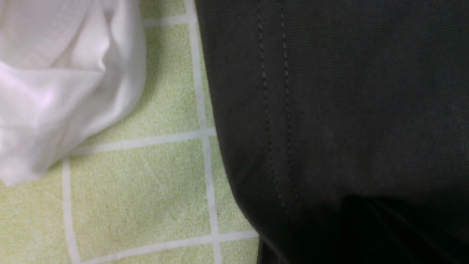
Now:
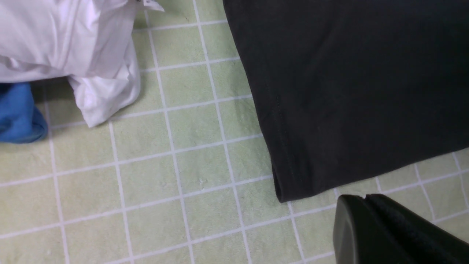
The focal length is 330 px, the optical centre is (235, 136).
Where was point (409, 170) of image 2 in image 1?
out of view
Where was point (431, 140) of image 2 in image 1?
out of view
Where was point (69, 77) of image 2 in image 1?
out of view
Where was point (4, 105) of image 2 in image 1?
out of view
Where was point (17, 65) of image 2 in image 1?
out of view
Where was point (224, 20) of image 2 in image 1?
out of view
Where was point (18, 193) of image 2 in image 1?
out of view
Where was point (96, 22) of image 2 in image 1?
out of view
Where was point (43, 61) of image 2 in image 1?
out of view
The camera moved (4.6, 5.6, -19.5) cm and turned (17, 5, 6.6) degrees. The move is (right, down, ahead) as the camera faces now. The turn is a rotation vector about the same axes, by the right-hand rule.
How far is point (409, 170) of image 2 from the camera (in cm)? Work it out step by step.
In image 1: out of view, so can't triangulate
Depth by eye ~ 34.2 cm
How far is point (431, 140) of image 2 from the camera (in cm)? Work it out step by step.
In image 1: out of view, so can't triangulate
Depth by eye ~ 34.0 cm
